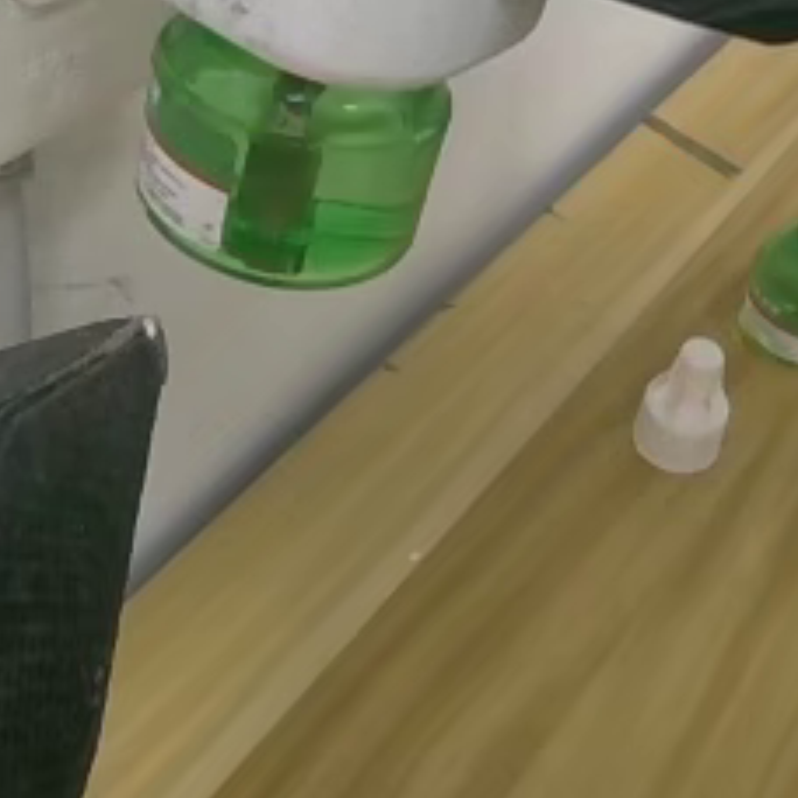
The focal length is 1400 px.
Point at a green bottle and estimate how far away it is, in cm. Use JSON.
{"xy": [295, 145], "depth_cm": 18.0}
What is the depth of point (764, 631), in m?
0.38
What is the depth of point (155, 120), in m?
0.19
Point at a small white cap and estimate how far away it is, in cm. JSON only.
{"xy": [680, 411], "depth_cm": 40.8}
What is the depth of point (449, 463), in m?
0.41
